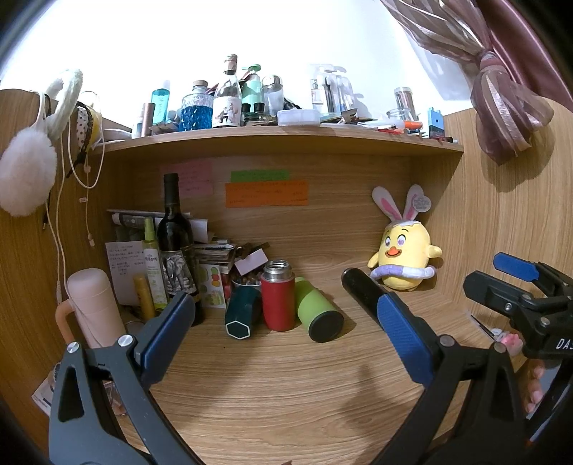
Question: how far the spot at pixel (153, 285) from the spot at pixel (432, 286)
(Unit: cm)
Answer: 68.4 cm

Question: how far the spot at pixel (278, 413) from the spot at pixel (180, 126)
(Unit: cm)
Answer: 46.8 cm

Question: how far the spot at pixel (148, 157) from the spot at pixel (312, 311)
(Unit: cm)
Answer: 46.6 cm

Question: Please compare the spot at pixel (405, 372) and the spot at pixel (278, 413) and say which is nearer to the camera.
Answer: the spot at pixel (278, 413)

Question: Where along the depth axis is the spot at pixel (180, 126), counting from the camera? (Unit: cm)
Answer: 32.7 cm

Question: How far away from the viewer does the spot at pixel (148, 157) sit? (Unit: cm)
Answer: 40.0 cm

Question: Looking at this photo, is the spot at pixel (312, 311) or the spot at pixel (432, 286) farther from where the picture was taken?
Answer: the spot at pixel (432, 286)

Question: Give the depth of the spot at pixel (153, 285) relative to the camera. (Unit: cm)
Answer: 38.3 cm

